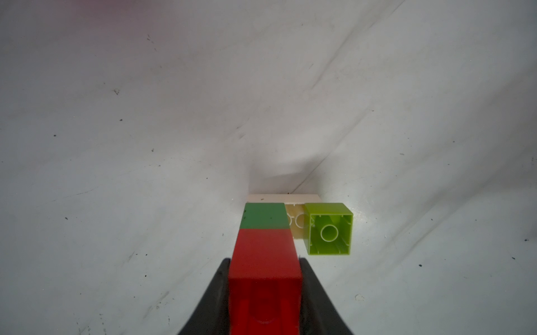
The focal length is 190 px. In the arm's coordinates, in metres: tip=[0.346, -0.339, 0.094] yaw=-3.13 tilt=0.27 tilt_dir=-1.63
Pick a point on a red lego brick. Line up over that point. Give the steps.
Red lego brick: pixel (265, 274)
Where the gripper would land: (266, 269)
Error right in the image ≈ -0.001 m
Error up in the image ≈ 0.010 m, after correcting for the viewing angle (in raw pixels, the point is below the landing spot)
Image right, in the arm's axes = (cos(yaw), sin(yaw)) = (cos(-3.13), sin(-3.13)) = (-1.000, -0.012)
Image up, in the arm's axes = (-sin(yaw), cos(yaw)) = (0.012, -1.000)
Move = error right × image right + error up × image up = -0.001 × (-1.000, -0.012) + 0.010 × (0.012, -1.000) = (0.001, -0.010) m
New position = tip + move = (0.346, -0.339) + (0.001, -0.010) = (0.347, -0.349) m
Length of the move = √(0.001² + (-0.010)²) = 0.010 m
Lined up already (within 0.02 m)? 0.010 < 0.02, so yes
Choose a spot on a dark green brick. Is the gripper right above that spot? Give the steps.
Dark green brick: pixel (261, 215)
Where the gripper would land: (266, 269)
Error right in the image ≈ -0.003 m
Error up in the image ≈ 0.010 m
Image right, in the arm's axes = (cos(yaw), sin(yaw)) = (cos(-3.13), sin(-3.13)) = (-1.000, -0.012)
Image up, in the arm's axes = (-sin(yaw), cos(yaw)) = (0.012, -1.000)
Move = error right × image right + error up × image up = -0.003 × (-1.000, -0.012) + 0.010 × (0.012, -1.000) = (0.003, -0.010) m
New position = tip + move = (0.346, -0.339) + (0.003, -0.010) = (0.349, -0.349) m
Length of the move = √(0.003² + (-0.010)²) = 0.010 m
Lined up (within 0.02 m)? 0.010 < 0.02, so yes
